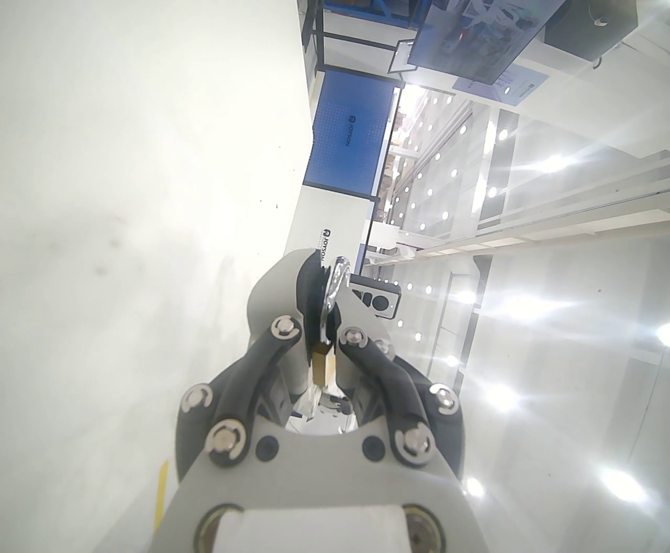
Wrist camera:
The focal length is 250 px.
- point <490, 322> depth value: 513.4cm
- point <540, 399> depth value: 390.9cm
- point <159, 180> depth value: 16.3cm
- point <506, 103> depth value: 303.7cm
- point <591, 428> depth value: 317.8cm
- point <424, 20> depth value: 174.3cm
